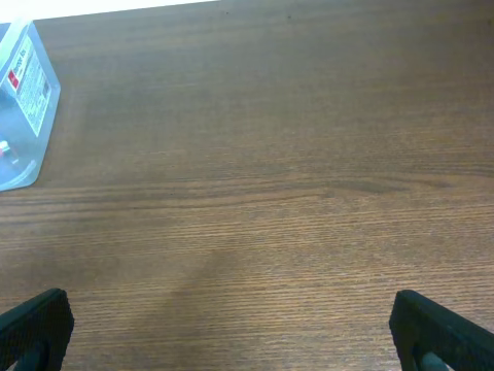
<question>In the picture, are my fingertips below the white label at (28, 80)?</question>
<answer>Yes</answer>
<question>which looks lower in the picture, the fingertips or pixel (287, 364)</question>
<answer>Pixel (287, 364)</answer>
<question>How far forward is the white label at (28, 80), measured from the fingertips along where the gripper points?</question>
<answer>23.7 cm</answer>
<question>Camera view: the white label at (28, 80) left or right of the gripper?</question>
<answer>Left</answer>
